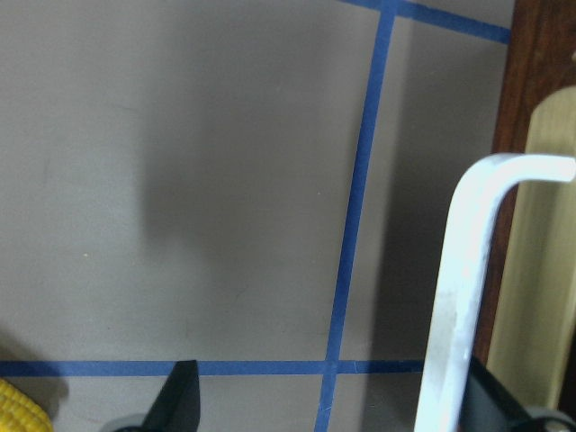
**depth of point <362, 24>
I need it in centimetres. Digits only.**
25.6

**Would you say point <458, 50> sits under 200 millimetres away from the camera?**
Nope.

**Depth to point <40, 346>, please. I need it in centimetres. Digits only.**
24.4

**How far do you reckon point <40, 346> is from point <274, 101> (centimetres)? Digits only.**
20.0

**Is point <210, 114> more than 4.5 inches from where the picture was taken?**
Yep.

